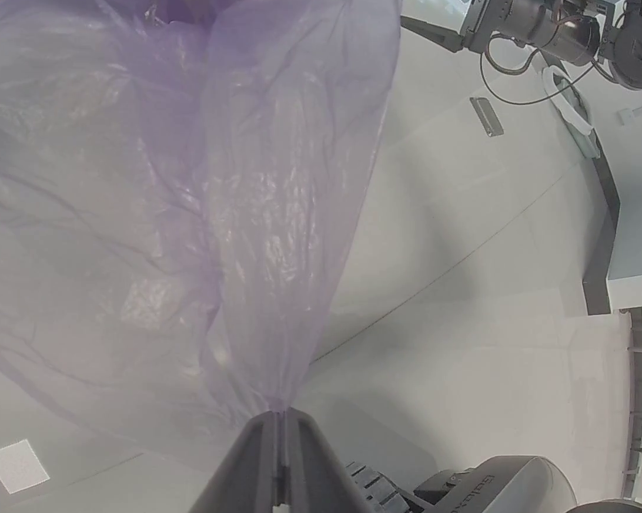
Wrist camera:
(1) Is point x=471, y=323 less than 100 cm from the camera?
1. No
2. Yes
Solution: 2. Yes
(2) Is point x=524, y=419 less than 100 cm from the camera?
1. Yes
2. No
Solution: 1. Yes
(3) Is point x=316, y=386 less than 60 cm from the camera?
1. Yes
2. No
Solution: 1. Yes
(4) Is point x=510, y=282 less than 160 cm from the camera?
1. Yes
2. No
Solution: 1. Yes
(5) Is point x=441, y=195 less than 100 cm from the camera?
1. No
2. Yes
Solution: 2. Yes
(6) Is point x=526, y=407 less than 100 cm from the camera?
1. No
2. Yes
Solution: 2. Yes
